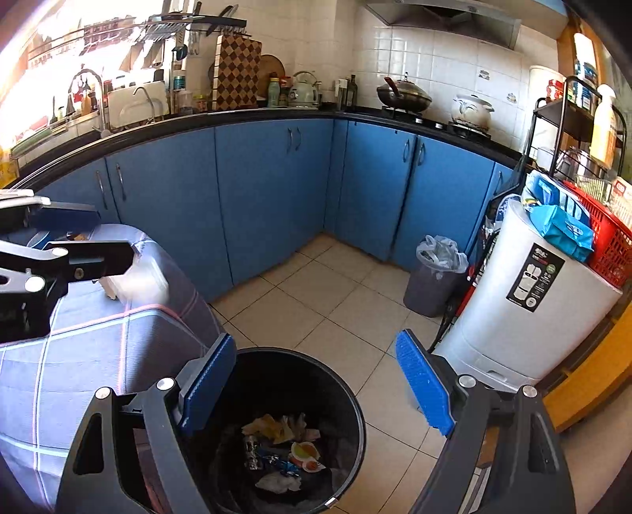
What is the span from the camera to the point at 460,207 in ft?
3.13

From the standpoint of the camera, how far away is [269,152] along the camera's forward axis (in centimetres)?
88.1

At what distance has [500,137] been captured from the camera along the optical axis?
968 mm

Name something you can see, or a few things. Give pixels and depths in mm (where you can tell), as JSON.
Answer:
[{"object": "red basket", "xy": [608, 245]}, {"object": "plastic bag", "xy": [436, 277], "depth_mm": 920}, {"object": "white appliance", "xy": [521, 312], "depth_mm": 362}, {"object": "black trash bin", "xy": [347, 392], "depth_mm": 250}]

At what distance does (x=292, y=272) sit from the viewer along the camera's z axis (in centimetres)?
125.8

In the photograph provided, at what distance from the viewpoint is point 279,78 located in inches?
47.23

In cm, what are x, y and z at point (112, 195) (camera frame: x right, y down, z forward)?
(-56.9, -20.5, 47.9)

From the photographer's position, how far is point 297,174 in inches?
42.68

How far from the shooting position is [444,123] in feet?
3.83

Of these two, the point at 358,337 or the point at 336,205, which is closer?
the point at 358,337

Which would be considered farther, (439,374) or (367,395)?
(367,395)

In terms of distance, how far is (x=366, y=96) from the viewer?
1.39 m

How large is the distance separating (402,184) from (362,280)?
528mm

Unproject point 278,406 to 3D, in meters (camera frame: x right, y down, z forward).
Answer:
(-0.069, 0.253, 0.389)

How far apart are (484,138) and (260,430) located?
1.52m

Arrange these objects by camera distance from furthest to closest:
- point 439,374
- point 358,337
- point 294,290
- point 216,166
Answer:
point 294,290 → point 358,337 → point 216,166 → point 439,374

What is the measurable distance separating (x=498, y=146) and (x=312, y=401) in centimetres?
154.1

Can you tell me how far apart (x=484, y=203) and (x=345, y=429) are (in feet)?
3.47
